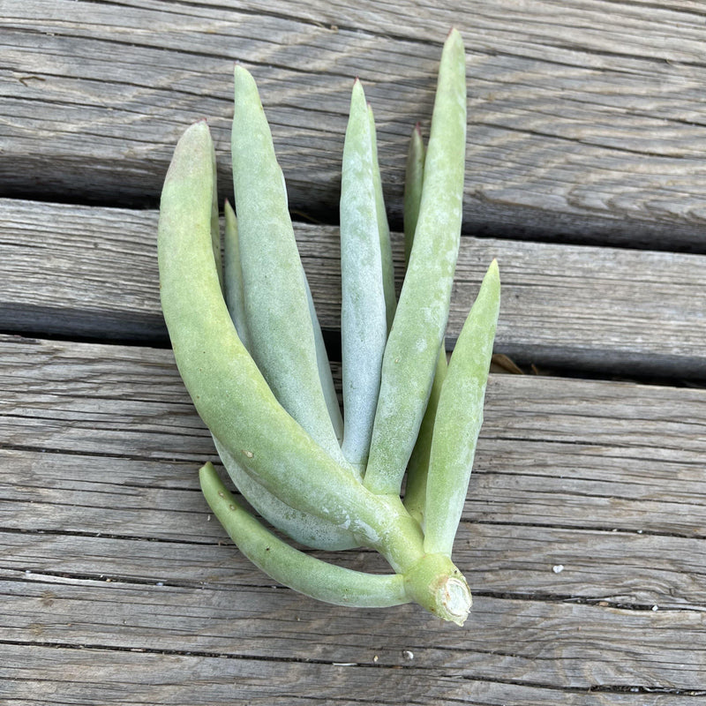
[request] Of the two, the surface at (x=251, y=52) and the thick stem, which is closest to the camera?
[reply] In this photo, of the surface at (x=251, y=52) and the thick stem, the one closer to the camera is the thick stem.
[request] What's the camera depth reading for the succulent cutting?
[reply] The distance between the lens and the succulent cutting is 9.2 inches.
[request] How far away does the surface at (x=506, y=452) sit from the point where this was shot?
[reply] By my estimate, the surface at (x=506, y=452) is 11.3 inches from the camera.
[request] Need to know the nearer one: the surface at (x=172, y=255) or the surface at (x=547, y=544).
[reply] Comparing the surface at (x=172, y=255) and the surface at (x=547, y=544), the smaller distance from the camera belongs to the surface at (x=172, y=255).
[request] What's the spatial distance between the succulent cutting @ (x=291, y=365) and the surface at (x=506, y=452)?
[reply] The straight-line distance between the succulent cutting @ (x=291, y=365) and the surface at (x=506, y=452) is 3.4 inches.
